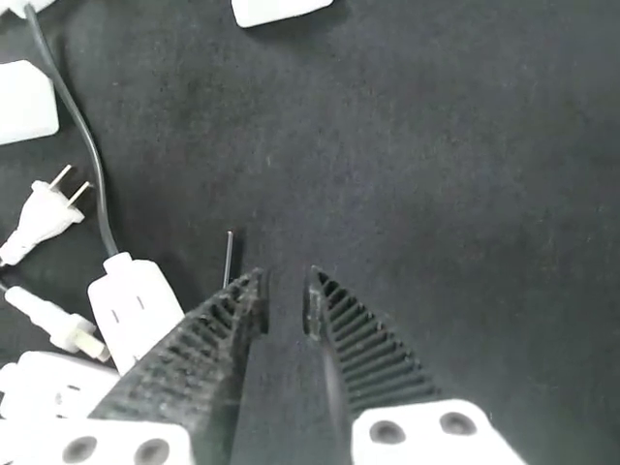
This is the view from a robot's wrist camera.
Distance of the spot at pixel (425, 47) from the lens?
Roughly 0.212 meters.
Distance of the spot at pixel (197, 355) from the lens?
Roughly 0.095 meters.
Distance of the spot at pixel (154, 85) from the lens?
Roughly 0.216 meters.
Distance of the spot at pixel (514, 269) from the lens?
Roughly 0.197 meters.
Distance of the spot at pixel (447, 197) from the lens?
Roughly 0.203 meters.
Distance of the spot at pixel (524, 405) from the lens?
Roughly 0.190 meters.
